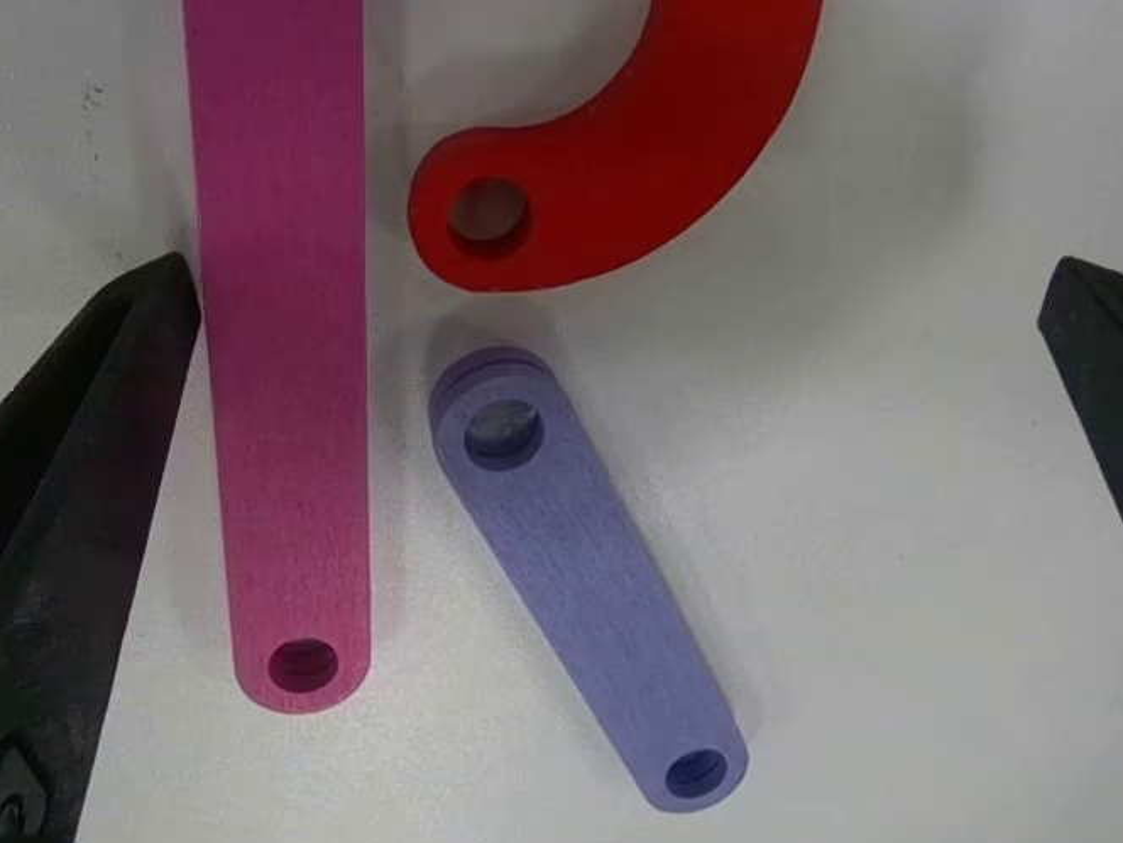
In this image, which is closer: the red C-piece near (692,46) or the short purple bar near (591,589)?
The red C-piece is closer to the camera.
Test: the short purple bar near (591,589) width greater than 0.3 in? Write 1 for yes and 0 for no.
1
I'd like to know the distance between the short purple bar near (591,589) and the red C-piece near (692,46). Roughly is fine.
Roughly 0.07 m in a straight line.
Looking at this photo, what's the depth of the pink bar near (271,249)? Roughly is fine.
Roughly 0.12 m from the viewpoint.
